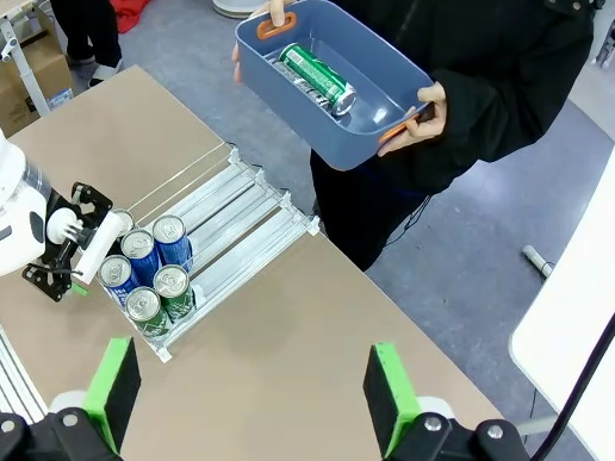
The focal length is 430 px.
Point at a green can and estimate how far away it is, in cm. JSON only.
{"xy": [172, 281], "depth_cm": 61.4}
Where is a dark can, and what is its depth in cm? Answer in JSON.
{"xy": [169, 232], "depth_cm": 65.6}
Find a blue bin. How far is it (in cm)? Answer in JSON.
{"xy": [386, 79], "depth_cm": 64.0}
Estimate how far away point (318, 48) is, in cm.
70.8
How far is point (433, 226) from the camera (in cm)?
187.5
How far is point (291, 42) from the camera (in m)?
0.703
